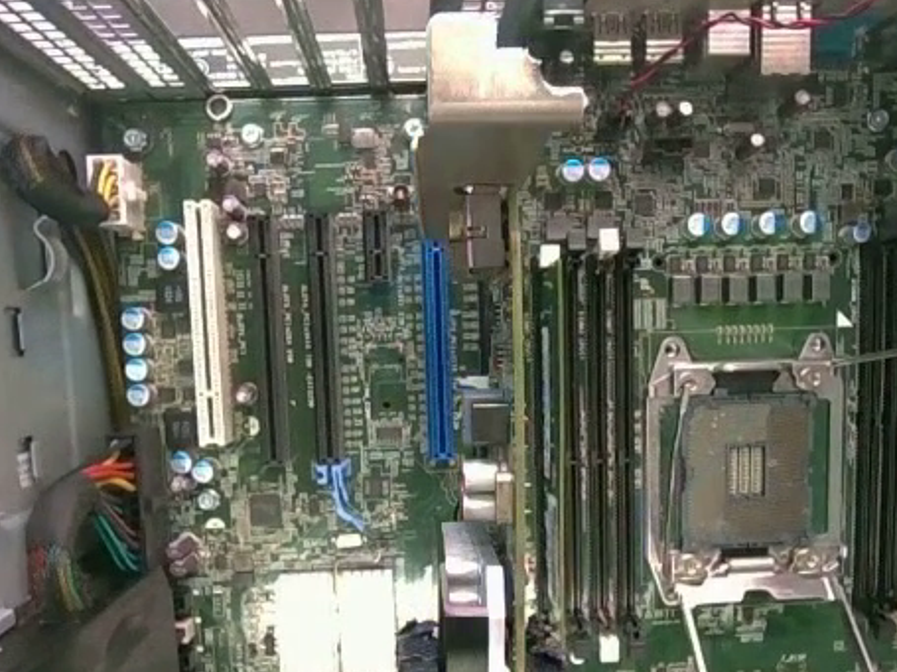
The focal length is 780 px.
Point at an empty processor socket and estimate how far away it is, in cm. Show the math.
Location: (746, 460)
Edge pixels: (748, 395), (748, 546)
Apparent span = 546 - 395 = 151 px
True span ~ 5.8 cm
Distance from the camera = focal length * true span / apparent span = 780 * 5.8 / 151 = 30.0 cm
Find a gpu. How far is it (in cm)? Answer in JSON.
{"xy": [476, 629], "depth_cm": 13.4}
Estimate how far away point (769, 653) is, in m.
0.305
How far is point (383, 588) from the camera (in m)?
0.293
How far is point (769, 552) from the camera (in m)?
0.298
